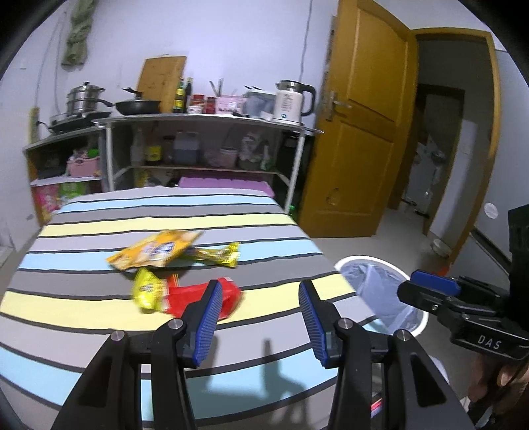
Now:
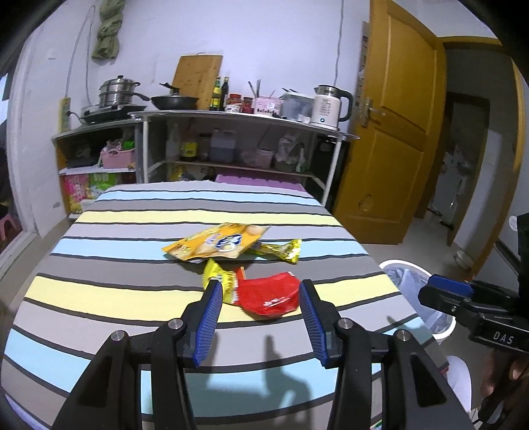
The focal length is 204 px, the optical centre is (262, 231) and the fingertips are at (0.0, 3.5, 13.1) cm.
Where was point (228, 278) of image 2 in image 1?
[158, 286]
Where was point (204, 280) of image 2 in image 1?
[136, 289]
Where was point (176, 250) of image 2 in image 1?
[118, 260]
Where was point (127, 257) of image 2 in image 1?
[78, 269]
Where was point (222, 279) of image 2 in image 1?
[153, 288]
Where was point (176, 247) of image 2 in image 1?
[118, 257]
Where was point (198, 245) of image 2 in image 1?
[137, 254]
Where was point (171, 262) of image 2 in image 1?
[114, 272]
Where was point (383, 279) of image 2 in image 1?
[335, 280]
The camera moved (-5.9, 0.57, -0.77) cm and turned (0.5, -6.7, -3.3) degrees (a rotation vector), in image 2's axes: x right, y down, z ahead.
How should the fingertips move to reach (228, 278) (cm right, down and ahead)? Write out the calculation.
Match in image 1: (158, 286)
Lens distortion: too large to triangulate
Depth by eye ≈ 22.1 cm
Right of the camera = (x - centre x) * depth / focal length = (228 - 262) * 22.1 / 204 = -3.7 cm
Down from the camera = (y - centre y) * depth / focal length = (278 - 231) * 22.1 / 204 = 5.1 cm
From the fingertips = (right, down, depth) - fingertips = (-3.7, 5.1, 22.1) - (0.0, 3.5, 13.1) = (-3.7, 1.6, 9.0) cm
If I closed now, would that point be between the fingertips? no
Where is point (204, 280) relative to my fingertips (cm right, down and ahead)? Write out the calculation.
Match in image 1: (136, 289)
Lens distortion: too large to triangulate
Depth by eye ≈ 20.9 cm
Right of the camera ≈ -6.2 cm
Down from the camera ≈ 5.4 cm
From the fingertips = (right, down, depth) - fingertips = (-6.2, 5.4, 20.9) - (0.0, 3.5, 13.1) = (-6.2, 1.9, 7.8) cm
If I closed now, would that point be between the fingertips? no
